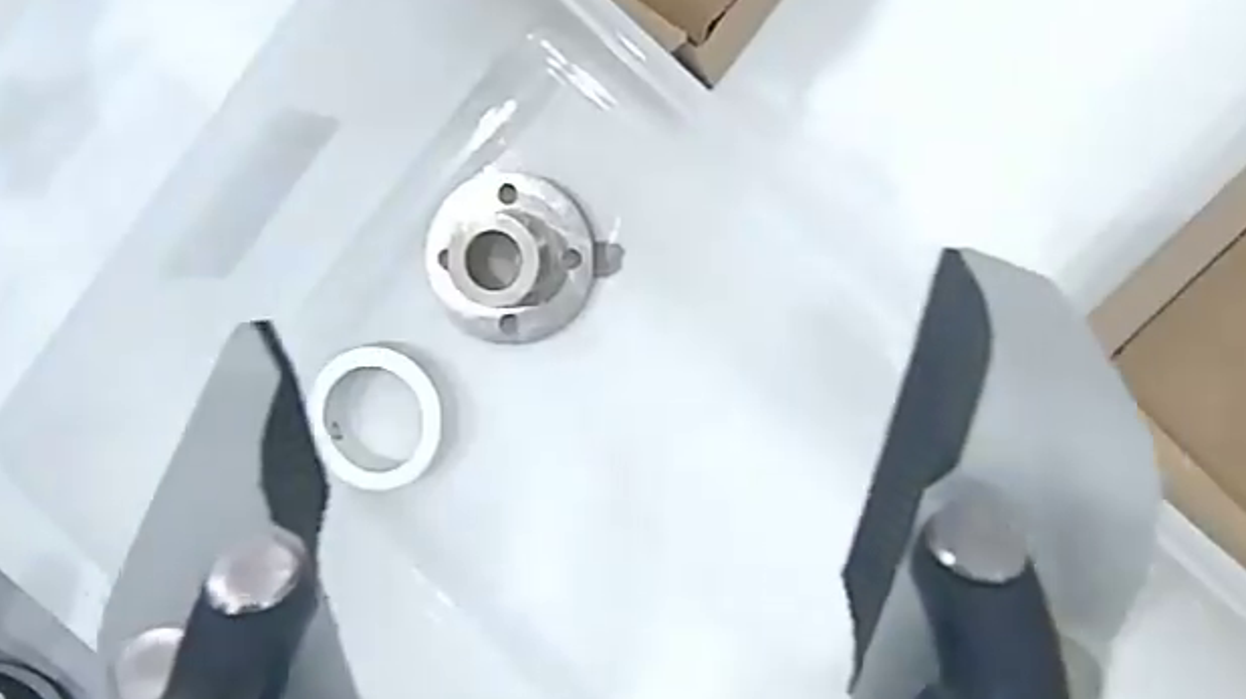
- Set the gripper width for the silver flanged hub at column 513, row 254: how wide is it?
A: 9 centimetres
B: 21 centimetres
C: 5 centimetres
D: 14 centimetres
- C: 5 centimetres
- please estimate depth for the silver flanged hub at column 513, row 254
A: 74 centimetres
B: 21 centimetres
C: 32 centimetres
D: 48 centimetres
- C: 32 centimetres
